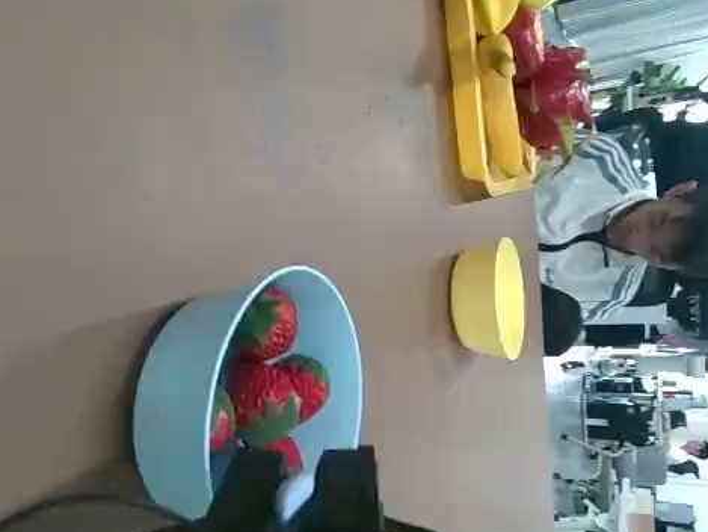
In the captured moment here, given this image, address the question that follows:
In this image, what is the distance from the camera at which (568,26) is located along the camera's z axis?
5.994 meters

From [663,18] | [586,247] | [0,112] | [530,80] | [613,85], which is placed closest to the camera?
[0,112]

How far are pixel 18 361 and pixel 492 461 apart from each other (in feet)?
1.892

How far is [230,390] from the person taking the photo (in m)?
0.233

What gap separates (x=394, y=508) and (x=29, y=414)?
302 mm

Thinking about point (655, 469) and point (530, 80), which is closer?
point (530, 80)

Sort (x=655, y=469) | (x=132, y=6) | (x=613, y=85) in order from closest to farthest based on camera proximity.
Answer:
(x=132, y=6)
(x=655, y=469)
(x=613, y=85)

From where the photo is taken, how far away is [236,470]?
12.9 centimetres

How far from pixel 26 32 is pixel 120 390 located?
12.8 centimetres

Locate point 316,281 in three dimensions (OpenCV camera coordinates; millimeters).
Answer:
(-17, 7, 254)

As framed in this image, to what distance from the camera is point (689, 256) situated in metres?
1.168

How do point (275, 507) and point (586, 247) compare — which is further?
point (586, 247)

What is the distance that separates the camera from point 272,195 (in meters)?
0.311

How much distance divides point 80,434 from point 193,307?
6.0 centimetres

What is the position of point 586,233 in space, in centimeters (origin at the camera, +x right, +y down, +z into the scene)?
(52.7, -7.3, 133.9)

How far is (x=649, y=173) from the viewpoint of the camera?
140.1 cm

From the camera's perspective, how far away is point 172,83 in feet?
0.825

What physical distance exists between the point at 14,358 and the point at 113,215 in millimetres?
64

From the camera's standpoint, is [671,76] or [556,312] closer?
[556,312]

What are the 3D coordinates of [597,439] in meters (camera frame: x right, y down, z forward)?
(2.305, 1.644, 5.500)

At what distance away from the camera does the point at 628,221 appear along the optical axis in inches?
50.06

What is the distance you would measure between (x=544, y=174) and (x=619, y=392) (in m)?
5.585

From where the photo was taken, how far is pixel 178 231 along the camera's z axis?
24.9cm
